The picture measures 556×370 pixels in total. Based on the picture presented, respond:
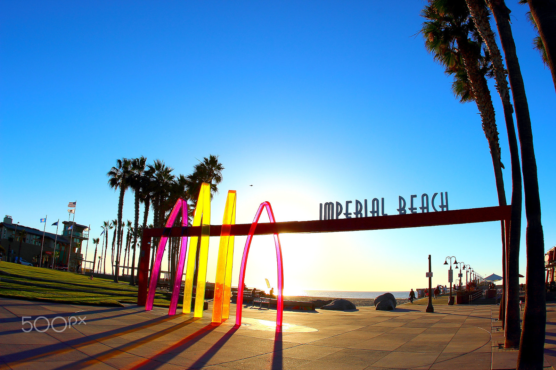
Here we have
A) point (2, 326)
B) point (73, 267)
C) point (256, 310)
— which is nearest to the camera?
point (2, 326)

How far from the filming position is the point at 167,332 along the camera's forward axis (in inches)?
478

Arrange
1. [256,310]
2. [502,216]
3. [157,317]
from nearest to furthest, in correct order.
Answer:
[502,216] → [157,317] → [256,310]

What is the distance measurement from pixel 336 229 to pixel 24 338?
10.6m

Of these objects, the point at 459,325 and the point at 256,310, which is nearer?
the point at 459,325

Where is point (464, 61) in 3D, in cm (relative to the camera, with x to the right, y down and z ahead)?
(808, -534, 1547)

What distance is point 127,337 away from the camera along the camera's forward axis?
10.6 m

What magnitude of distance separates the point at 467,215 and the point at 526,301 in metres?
5.40

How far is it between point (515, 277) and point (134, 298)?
21883 millimetres

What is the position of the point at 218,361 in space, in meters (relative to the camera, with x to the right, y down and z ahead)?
(-1.46, 4.34, 8.78)

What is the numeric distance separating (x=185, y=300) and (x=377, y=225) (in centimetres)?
1074

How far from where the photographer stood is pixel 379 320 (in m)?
19.6

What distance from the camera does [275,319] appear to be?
1859 centimetres

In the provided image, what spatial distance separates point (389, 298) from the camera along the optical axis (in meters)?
30.2

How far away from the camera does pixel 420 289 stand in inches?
2484

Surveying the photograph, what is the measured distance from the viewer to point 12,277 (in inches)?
1045

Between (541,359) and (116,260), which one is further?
(116,260)

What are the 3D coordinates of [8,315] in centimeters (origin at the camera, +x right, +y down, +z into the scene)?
(-873, 424, 1158)

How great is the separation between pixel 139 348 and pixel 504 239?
1450 cm

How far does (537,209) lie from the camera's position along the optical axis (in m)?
7.55

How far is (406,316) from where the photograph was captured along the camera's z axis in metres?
21.9

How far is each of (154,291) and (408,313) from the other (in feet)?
55.9

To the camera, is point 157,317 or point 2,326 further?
point 157,317
